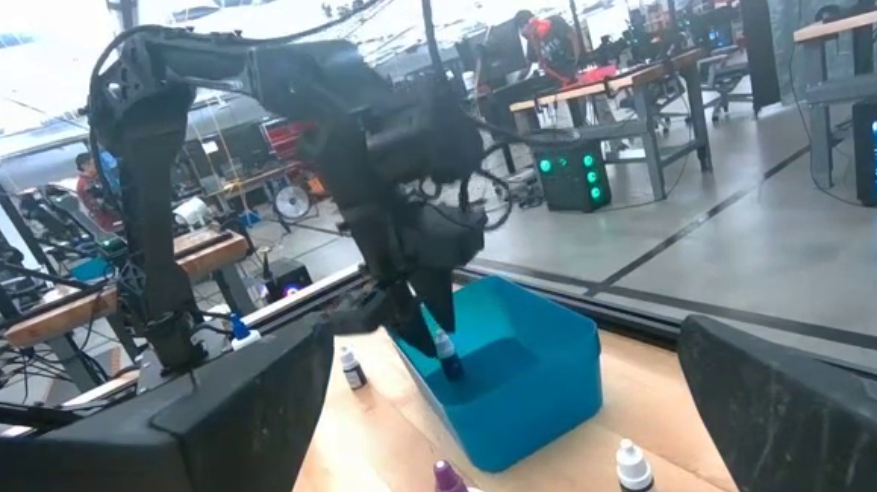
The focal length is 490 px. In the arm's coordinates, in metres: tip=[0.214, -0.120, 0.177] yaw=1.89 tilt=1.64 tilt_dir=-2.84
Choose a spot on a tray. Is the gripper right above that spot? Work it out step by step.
Tray: pixel (536, 380)
Where the gripper would land: below the picture
Error right in the picture ≈ 0.003 m
Error up in the picture ≈ 0.207 m
Picture right, in the arm's axes = (cos(yaw), sin(yaw)) = (cos(1.89), sin(1.89)) = (-0.314, 0.949)
Picture up, in the arm's axes = (-sin(yaw), cos(yaw)) = (-0.949, -0.314)
Move = error right · picture right + error up · picture up = 0.003 · (-0.314, 0.949) + 0.207 · (-0.949, -0.314) = (-0.197, -0.062) m
Goal = tip + move = (0.214, -0.120) + (-0.197, -0.062) = (0.017, -0.182) m
Distance to move = √((-0.197)² + (-0.062)²) = 0.207 m
Lined up (within 0.02 m)? 0.207 ≥ 0.02, so no
